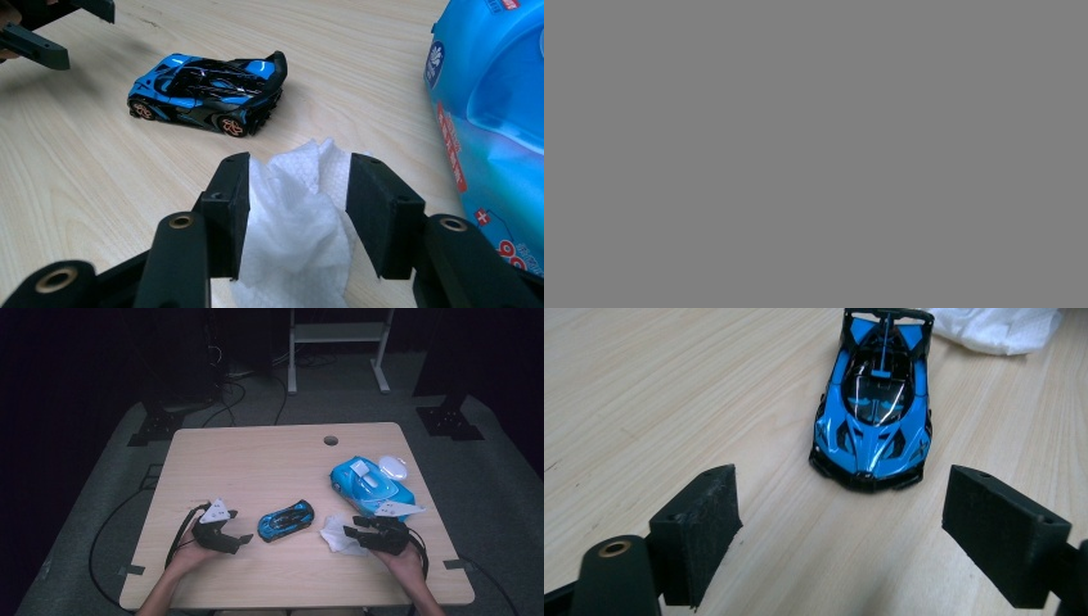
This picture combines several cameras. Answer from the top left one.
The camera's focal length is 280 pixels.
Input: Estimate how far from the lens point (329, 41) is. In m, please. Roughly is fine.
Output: I'd estimate 0.28 meters.
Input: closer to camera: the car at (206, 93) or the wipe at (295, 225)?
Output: Looks like the wipe.
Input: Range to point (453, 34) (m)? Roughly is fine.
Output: 0.16 meters.
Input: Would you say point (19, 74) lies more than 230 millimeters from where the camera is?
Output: yep
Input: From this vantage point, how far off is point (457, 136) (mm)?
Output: Approximately 141 millimeters.
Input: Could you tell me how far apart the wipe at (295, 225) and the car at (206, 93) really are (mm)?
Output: Just about 121 millimeters.
